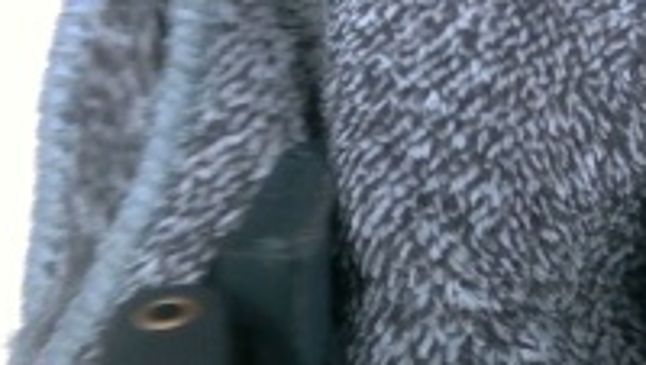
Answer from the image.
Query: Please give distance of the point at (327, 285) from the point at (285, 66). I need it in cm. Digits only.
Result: 3.3
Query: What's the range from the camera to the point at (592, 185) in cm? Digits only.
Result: 8.2
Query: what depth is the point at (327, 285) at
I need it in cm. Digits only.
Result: 8.1
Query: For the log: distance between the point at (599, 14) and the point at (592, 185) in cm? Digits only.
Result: 2.2
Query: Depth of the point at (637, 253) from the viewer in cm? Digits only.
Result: 8.3
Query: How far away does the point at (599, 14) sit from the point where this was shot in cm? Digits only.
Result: 8.3
